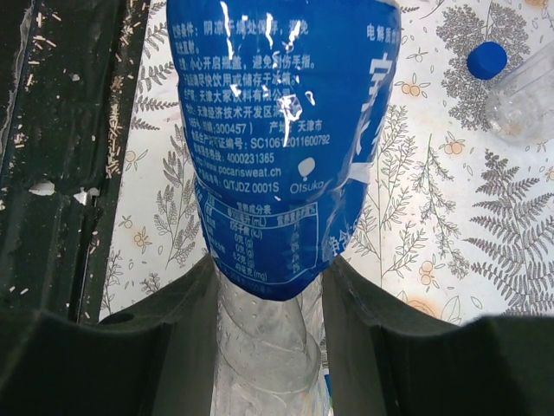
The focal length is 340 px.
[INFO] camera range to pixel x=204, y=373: 102 mm
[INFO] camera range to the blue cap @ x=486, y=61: 291 mm
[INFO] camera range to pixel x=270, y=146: 66 mm
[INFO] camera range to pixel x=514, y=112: 286 mm
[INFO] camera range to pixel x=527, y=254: 282 mm
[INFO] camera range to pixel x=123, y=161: 275 mm
